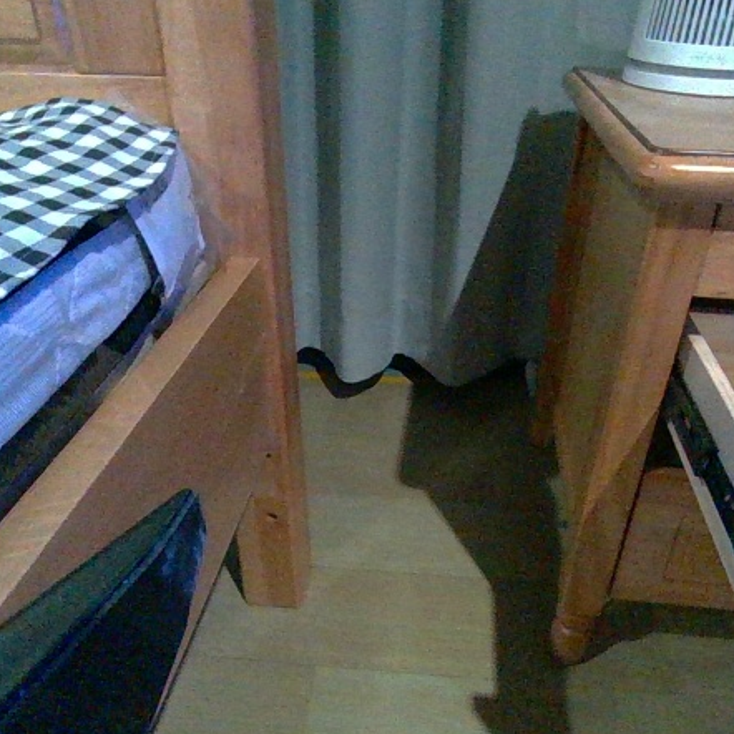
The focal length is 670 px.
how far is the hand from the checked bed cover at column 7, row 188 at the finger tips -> 30.9 cm.
